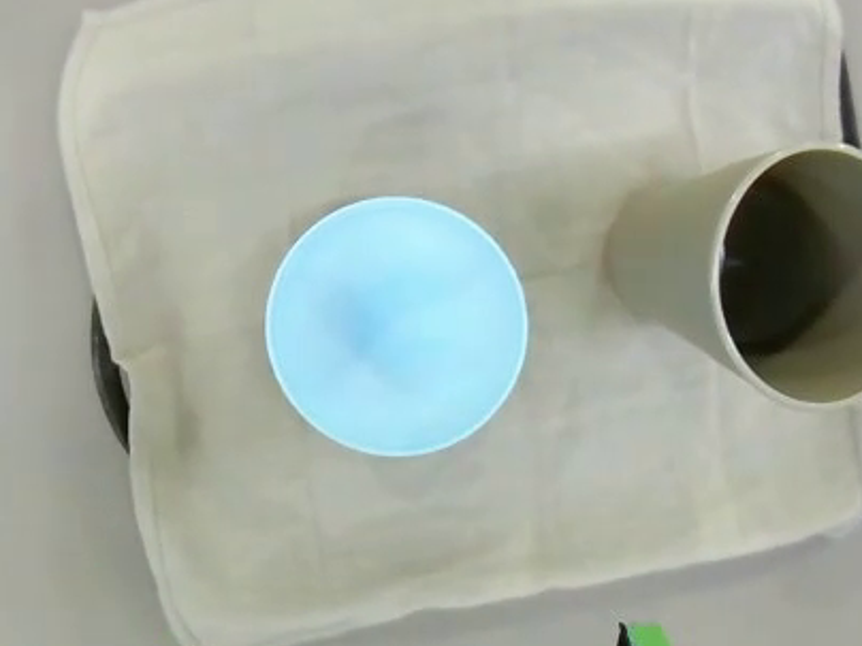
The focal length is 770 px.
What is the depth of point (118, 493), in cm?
41.5
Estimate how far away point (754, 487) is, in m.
0.394
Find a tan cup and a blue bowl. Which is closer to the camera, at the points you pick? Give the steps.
Tan cup: at (779, 259), depth ≈ 32.0 cm
Blue bowl: at (395, 312), depth ≈ 36.3 cm
Depths: 32.0 < 36.3
Closer: tan cup
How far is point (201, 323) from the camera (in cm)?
38.9
